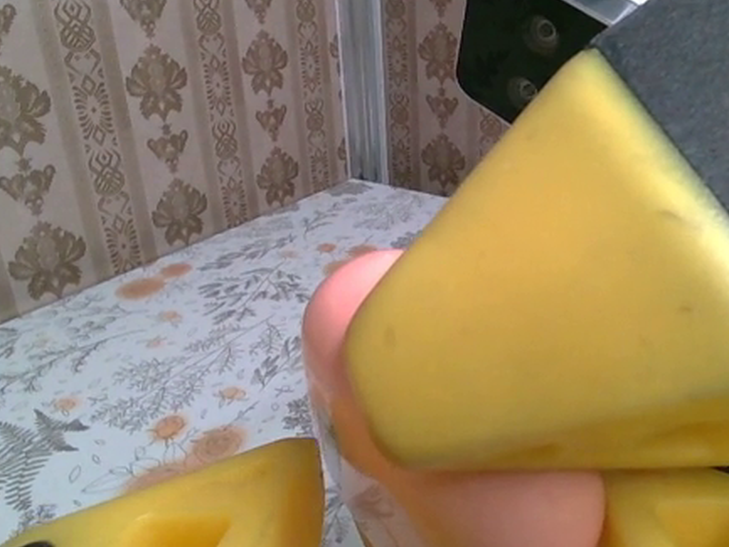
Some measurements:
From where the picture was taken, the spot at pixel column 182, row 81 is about 0.680 m away.
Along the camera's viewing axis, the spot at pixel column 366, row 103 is 0.863 m out.
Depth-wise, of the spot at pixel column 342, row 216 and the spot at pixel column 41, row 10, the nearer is the spot at pixel column 41, row 10.
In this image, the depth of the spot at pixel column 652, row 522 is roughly 0.066 m.
